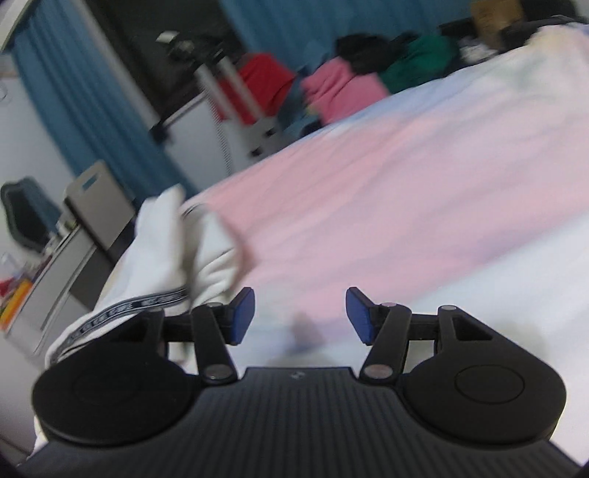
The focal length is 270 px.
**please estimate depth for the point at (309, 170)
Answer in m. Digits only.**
0.358

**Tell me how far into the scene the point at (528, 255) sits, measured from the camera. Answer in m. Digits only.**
0.137

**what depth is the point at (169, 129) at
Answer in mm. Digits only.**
1632

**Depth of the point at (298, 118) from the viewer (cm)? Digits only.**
125.3

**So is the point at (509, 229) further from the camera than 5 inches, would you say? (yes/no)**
Yes

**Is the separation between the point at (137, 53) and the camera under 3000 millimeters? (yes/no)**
Yes

